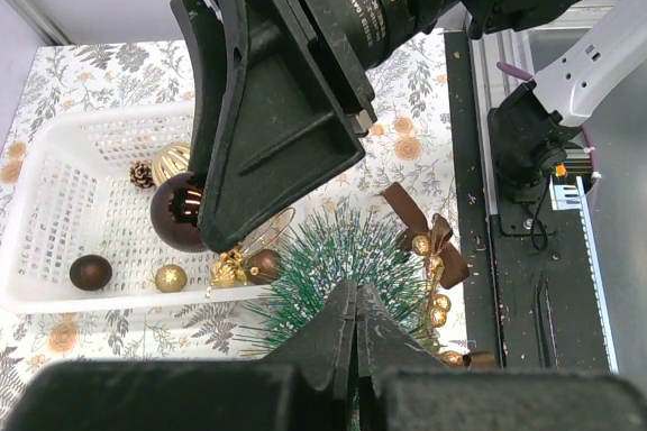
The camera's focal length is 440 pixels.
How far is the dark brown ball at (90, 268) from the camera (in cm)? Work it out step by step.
Real span: about 4.6 cm
Edges: (90, 255), (90, 291)
Apparent span = 291 - 255 = 36 px
Distance from the camera = focal length * real span / apparent span = 440 * 4.6 / 36 = 56.2 cm
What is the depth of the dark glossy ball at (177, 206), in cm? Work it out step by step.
Real span: about 3.3 cm
Edges: (176, 176), (179, 250)
Apparent span = sqrt((179 - 176)^2 + (250 - 176)^2) = 74 px
Distance from the camera = focal length * real span / apparent span = 440 * 3.3 / 74 = 19.6 cm
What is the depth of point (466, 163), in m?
0.63
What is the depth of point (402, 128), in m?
0.65
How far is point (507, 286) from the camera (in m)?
0.55
